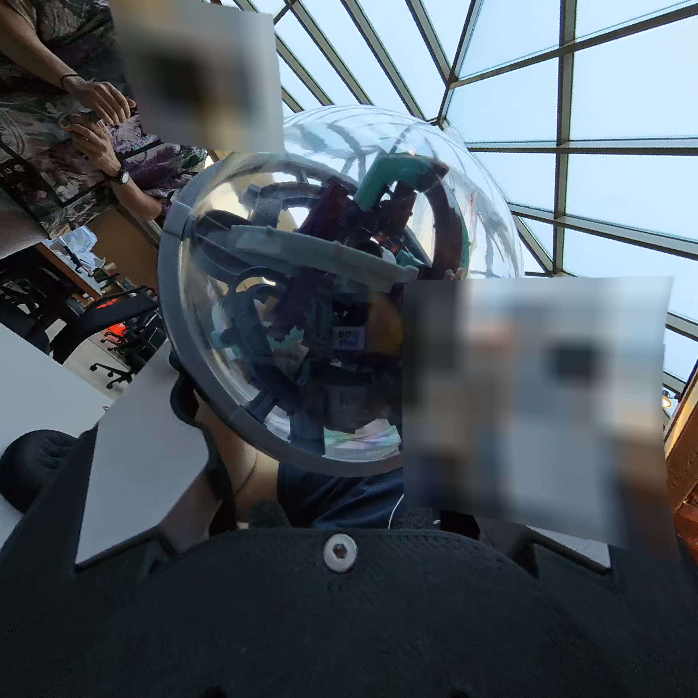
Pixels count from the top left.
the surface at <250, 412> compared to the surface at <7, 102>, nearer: the surface at <250, 412>
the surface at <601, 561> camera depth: 0.052 m
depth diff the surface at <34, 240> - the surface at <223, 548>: 0.897 m
